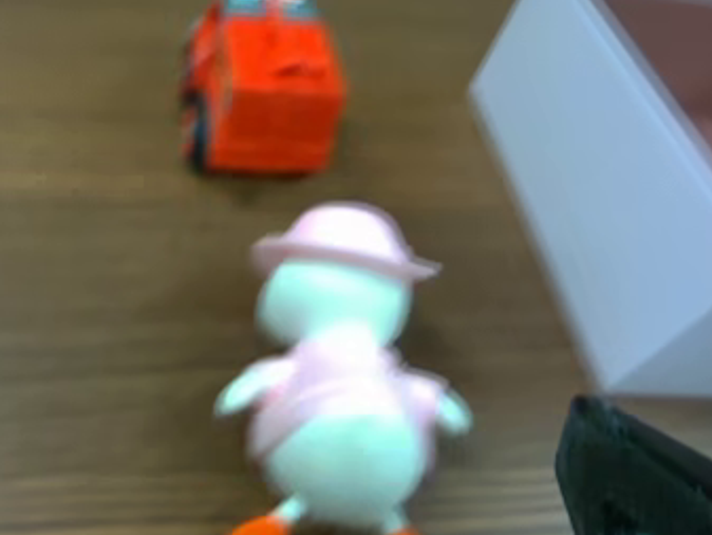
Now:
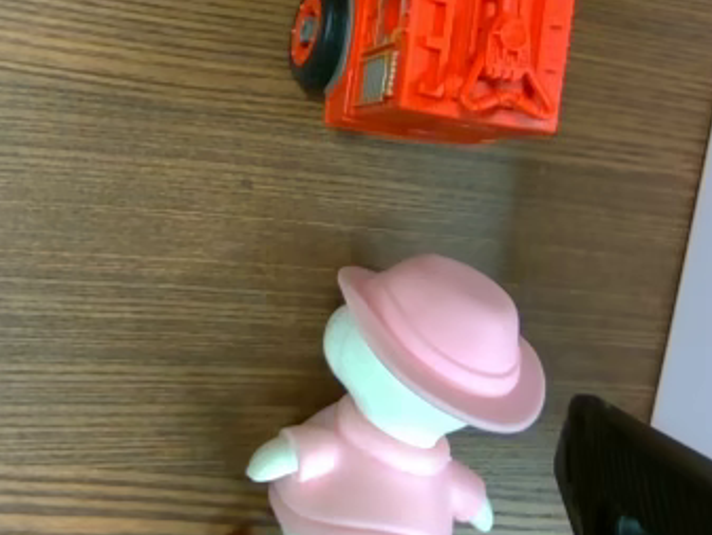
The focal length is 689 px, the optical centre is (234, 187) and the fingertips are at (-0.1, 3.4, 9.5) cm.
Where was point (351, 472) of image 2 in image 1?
[308, 365]
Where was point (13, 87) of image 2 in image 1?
out of view
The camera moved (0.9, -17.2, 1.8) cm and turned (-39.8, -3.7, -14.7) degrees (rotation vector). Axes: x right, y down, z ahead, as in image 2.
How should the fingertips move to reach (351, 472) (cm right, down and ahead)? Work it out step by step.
Match in image 1: (308, 365)
Lens distortion: small
Without the rotation = (308, 365) rotated by (39.8, 3.7, 14.7) degrees = (376, -112)
Disparity in y = -112 − 472 = -584 px
Pixels from centre = -112 − 187 = -299 px
Depth = (focal length × move down − pixels from centre × move ahead) ÷ disparity = (689 × (-17.2) − (-299) × 1.8) ÷ (-584) = (-11850.8 − (-538.2)) ÷ (-584) = -11312.6 ÷ (-584) = 19.4 cm
Right of the camera = (x − centre x) × depth ÷ focal length = (351 − 234) × 19.4 ÷ 689 = 3.3 cm
Down from the camera = (y − centre y) × depth ÷ focal length = (472 − 187) × 19.4 ÷ 689 = 8.0 cm
From the fingertips = (right, down, depth) − fingertips = (3.3, 8.0, 19.4) − (-0.1, 3.4, 9.5) = (3.4, 4.6, 9.9) cm
Between the fingers? no
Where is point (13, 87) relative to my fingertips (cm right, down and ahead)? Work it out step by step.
Match in image 1: out of view, so can't triangulate
Estimated depth ≈ 20.6 cm
Right of the camera = (x − centre x) × depth ÷ focal length = (13 − 234) × 20.6 ÷ 689 = -6.6 cm
Down from the camera = (y − centre y) × depth ÷ focal length = (87 − 187) × 20.6 ÷ 689 = -3.0 cm
From the fingertips = (right, down, depth) − fingertips = (-6.6, -3.0, 20.6) − (-0.1, 3.4, 9.5) = (-6.5, -6.4, 11.1) cm
Between the fingers? no
